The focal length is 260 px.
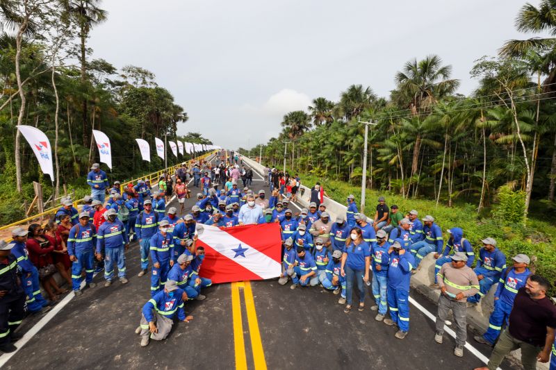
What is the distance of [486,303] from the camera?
5.45 meters

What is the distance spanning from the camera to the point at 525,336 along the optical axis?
3.89 metres

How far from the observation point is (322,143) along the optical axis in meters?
42.6

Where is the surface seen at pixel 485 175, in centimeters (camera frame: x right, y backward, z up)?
(1512, -1897, 66)

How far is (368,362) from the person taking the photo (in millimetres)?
4242

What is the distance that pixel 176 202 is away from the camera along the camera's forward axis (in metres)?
16.7

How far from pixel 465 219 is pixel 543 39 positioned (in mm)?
10320

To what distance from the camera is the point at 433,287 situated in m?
6.63

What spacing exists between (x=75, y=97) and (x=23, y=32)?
298 inches

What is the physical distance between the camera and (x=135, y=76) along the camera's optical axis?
1565 inches

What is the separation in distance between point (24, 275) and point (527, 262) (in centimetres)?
939

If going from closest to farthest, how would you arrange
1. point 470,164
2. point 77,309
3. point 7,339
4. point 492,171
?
point 7,339 → point 77,309 → point 492,171 → point 470,164

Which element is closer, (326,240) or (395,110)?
(326,240)

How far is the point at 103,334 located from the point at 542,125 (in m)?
21.9

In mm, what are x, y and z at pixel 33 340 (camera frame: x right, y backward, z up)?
(-4298, -4578, -2739)

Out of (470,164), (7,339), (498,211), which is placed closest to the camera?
(7,339)

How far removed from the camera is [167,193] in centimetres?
1639

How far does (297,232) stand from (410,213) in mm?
3695

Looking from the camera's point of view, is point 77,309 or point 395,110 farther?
point 395,110

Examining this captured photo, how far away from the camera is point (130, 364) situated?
4082 millimetres

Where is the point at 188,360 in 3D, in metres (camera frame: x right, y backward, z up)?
(-1.43, -4.17, -2.82)

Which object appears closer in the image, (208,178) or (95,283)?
(95,283)

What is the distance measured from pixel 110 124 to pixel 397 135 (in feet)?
101
